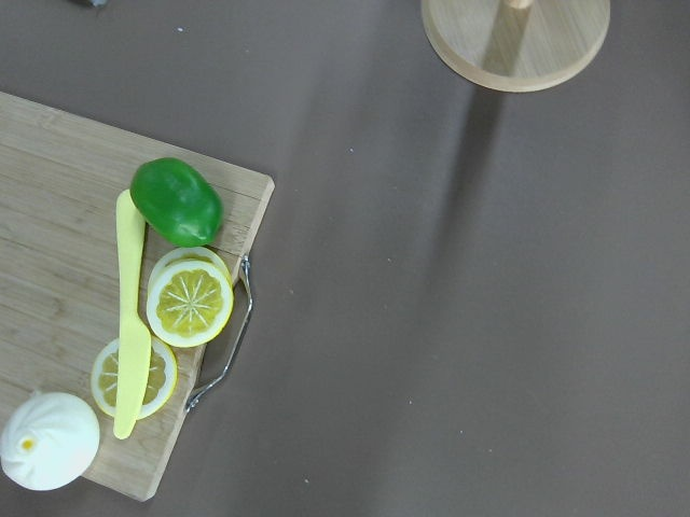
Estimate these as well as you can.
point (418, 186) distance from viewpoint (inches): 15.0
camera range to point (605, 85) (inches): 15.4
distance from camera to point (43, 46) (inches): 16.6
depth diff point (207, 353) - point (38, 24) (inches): -2.7
